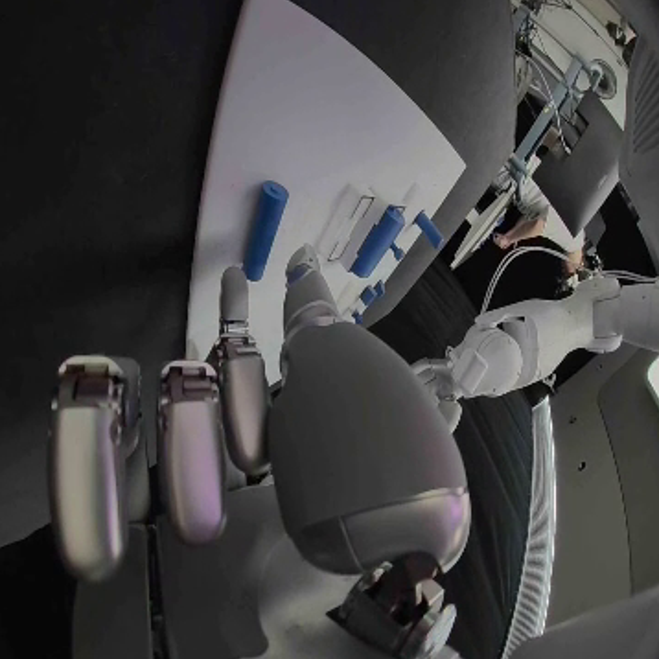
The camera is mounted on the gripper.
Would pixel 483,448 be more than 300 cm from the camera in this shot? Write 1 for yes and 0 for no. 0
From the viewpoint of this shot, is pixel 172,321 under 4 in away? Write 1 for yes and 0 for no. 0
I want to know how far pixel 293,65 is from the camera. approximately 8.0 cm
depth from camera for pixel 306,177 approximately 13.3 cm
